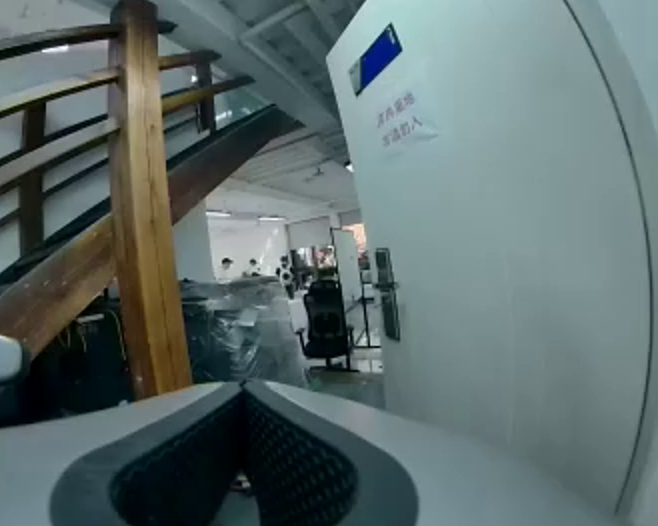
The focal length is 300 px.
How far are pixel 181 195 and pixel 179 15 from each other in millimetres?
880

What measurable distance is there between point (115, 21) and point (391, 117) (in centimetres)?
119.1

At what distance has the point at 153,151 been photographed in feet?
2.879

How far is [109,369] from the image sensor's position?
111.7cm

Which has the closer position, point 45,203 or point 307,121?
point 45,203

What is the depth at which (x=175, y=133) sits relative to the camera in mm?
2794

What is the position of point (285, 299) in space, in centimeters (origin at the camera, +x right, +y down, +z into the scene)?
(-26.1, 22.1, 182.6)

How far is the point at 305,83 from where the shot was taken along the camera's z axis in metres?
2.117

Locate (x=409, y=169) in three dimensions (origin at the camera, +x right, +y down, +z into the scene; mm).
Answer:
(259, -290, 948)

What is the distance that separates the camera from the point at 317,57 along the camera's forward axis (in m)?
1.626

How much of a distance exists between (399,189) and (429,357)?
1.812 ft

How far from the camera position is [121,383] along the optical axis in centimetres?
112.9

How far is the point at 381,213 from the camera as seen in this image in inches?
43.83

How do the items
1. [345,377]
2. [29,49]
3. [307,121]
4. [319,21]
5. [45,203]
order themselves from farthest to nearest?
[345,377], [307,121], [45,203], [319,21], [29,49]

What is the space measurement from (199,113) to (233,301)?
2711 mm

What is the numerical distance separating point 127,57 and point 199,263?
2398 mm

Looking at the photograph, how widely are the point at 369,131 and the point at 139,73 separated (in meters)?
0.886

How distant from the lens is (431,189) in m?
0.888

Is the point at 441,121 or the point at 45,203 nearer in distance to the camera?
the point at 441,121

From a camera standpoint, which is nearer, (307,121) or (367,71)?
(367,71)

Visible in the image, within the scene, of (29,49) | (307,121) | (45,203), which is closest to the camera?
(29,49)

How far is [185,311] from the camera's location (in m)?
1.350

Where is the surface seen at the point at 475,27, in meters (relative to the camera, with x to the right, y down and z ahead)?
(0.391, -0.556, 0.620)
